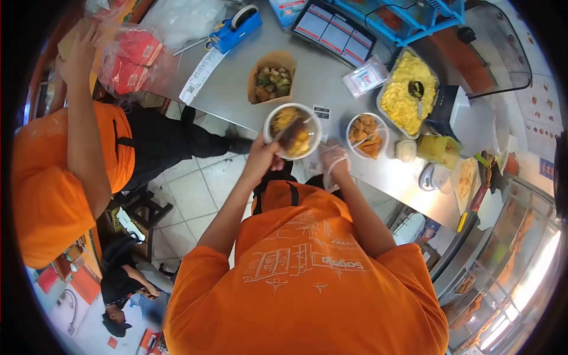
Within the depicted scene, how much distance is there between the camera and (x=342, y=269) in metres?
0.247

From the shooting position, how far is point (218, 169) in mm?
1338

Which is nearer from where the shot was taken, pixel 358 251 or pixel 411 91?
pixel 358 251

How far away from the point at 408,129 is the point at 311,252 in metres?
0.481

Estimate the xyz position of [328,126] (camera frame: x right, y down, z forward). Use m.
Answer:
(0.109, -0.147, 0.498)

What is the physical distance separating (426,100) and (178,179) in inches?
65.75

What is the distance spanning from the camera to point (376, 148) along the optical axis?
18.13 inches

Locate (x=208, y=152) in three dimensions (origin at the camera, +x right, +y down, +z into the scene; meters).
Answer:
(-0.454, -0.141, 0.935)

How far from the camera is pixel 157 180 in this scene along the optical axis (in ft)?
4.332

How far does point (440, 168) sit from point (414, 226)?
38.85 inches

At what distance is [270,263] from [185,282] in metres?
0.158

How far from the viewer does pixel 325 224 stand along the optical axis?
37.8cm

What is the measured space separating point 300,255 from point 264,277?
72 mm

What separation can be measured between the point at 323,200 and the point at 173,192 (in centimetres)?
139.9

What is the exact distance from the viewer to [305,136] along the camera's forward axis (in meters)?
0.393

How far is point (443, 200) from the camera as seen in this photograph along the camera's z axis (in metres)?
0.592

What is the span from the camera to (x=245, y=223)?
458mm

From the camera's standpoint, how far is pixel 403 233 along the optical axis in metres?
1.257

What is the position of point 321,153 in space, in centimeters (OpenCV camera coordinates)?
(8.2, -6.4, 47.6)

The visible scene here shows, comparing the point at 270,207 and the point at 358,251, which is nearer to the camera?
the point at 358,251
